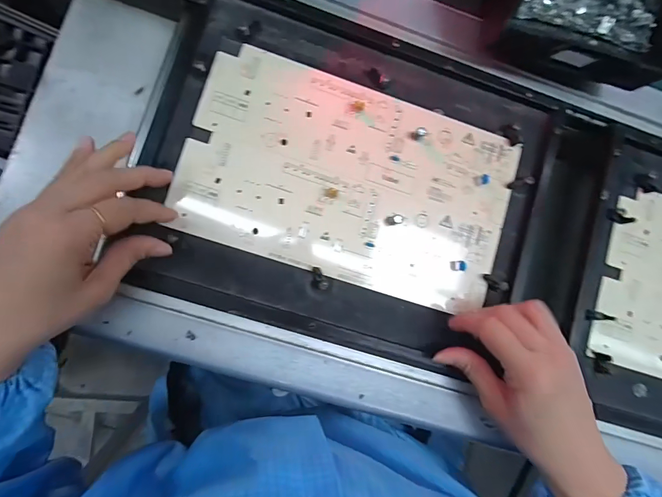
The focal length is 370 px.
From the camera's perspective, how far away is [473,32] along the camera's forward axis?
1.128 ft

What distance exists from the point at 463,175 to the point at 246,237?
0.207 m

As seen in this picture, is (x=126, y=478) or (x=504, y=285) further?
(x=504, y=285)

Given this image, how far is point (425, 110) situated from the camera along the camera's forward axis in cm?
34.2

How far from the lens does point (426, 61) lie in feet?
1.114

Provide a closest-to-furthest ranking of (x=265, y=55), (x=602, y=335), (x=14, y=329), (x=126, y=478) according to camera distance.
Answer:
1. (x=14, y=329)
2. (x=126, y=478)
3. (x=265, y=55)
4. (x=602, y=335)

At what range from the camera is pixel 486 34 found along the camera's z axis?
34.0cm

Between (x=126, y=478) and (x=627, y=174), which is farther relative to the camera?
(x=627, y=174)

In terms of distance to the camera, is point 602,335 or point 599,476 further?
point 602,335

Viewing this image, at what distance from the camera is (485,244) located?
34.7cm

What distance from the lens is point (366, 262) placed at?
331mm

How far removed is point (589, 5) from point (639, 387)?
1.147 feet

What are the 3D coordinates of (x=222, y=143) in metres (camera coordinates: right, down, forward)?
(-0.094, -0.090, 0.308)

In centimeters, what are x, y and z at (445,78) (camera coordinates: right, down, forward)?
(10.5, -15.8, 34.2)

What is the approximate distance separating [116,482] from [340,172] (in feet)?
0.957

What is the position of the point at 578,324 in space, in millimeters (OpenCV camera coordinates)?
(227, 70, 354)

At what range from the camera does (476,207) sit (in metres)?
0.348

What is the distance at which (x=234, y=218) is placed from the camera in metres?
0.310

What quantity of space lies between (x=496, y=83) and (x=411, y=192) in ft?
0.439

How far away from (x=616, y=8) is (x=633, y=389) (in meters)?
0.345

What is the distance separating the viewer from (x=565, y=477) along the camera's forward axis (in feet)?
0.867

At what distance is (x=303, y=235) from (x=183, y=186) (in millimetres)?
109

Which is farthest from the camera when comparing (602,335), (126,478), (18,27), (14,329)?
(18,27)
